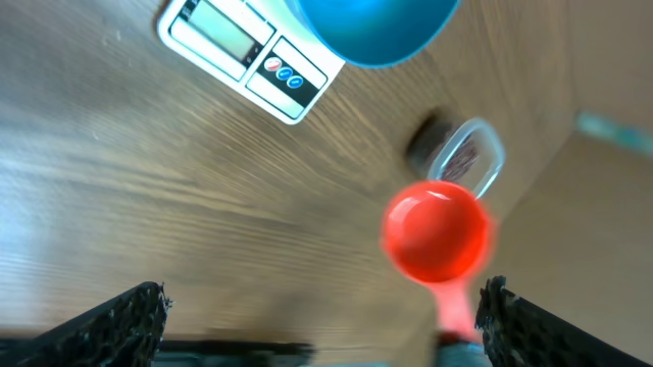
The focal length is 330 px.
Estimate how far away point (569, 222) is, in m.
0.788
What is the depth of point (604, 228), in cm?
74.6
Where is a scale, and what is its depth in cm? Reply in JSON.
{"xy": [243, 39], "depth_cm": 26.9}
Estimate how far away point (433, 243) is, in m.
0.222
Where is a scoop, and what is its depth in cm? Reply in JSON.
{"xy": [439, 225], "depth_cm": 22.2}
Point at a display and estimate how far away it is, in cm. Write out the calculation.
Pixel: (207, 19)
Edges: (213, 41), (230, 19)
Apparent span = √((230 − 213)² + (41 − 19)²) = 28 px
Physical span ≈ 2.1 cm
Depth = focal length × physical span / apparent span = 330 × 2.1 / 28 = 24.8 cm
